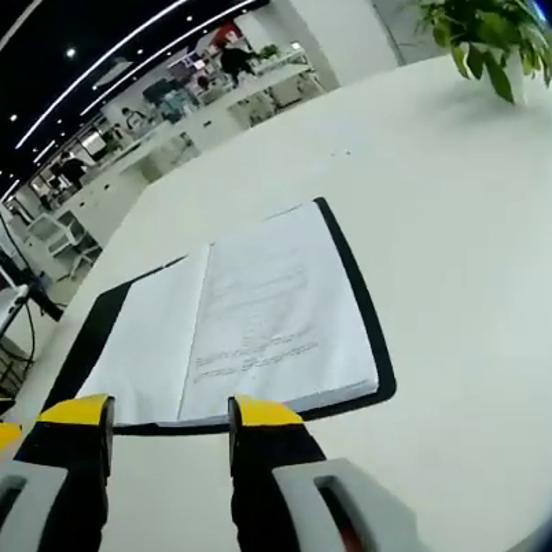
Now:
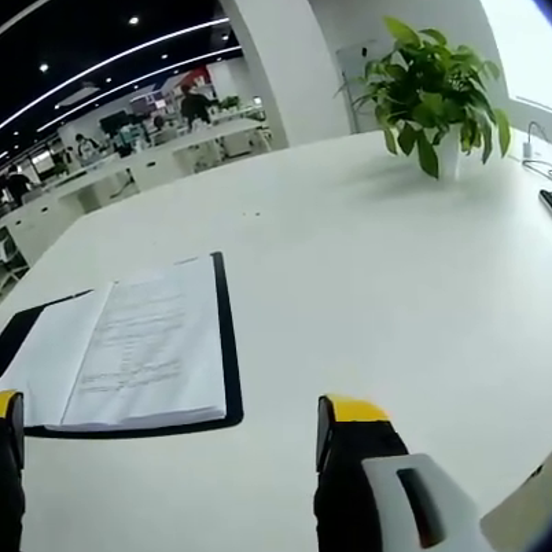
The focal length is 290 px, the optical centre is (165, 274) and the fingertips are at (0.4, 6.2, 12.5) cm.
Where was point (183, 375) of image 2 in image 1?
[325, 344]
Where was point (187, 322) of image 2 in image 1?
[312, 279]
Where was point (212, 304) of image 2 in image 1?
[333, 255]
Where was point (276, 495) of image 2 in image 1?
[451, 473]
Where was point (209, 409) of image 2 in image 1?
[363, 383]
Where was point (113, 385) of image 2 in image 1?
[238, 365]
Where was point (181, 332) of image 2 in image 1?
[309, 292]
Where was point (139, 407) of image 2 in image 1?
[277, 388]
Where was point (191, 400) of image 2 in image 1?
[342, 374]
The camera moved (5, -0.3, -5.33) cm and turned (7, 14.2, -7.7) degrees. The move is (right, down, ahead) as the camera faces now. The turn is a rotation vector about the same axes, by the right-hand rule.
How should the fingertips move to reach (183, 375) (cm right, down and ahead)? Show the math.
In image 1: (325, 344)
Lens distortion: too large to triangulate
Depth by eye: about 28.3 cm
Right of the camera: about 1.8 cm
Down from the camera: about 10.3 cm
From the fingertips = (right, down, depth) - fingertips = (1.8, 10.3, 28.3) - (0.4, 6.2, 12.5) = (1.4, 4.1, 15.8) cm
Is that point where the fingertips would close? no
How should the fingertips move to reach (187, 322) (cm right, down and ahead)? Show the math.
In image 1: (312, 279)
Lens distortion: too large to triangulate
Depth by eye: about 35.8 cm
Right of the camera = (x - centre x) * depth / focal length = (187 - 165) * 35.8 / 290 = 2.7 cm
Down from the camera = (y - centre y) * depth / focal length = (322 - 274) * 35.8 / 290 = 5.9 cm
From the fingertips = (right, down, depth) - fingertips = (2.7, 5.9, 35.8) - (0.4, 6.2, 12.5) = (2.3, -0.3, 23.3) cm
Is that point where the fingertips would close? no
